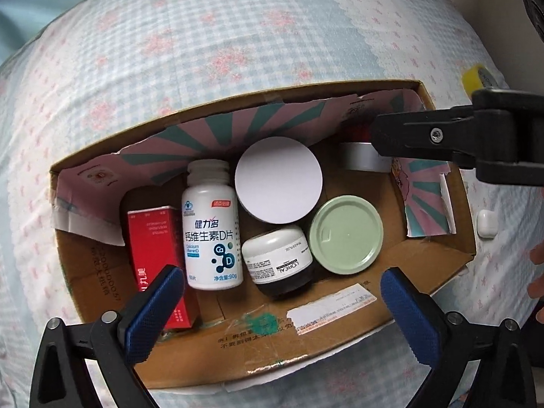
Query: I need the width of the white round lid @ 278,175. Report lengths in cm. Round it.
Result: 7 centimeters
Query: Along the viewing direction, how far away is the red carton? Report lengths in cm. Round it.
Result: 17 centimeters
Query: Depth to the white bottle, please. Report lengths in cm. Round it.
Result: 17 centimeters
Query: What's the spatial distance between the cardboard box @ 195,357 and the white bottle @ 210,213? Report lengths in cm. Round it.
Result: 11 centimeters
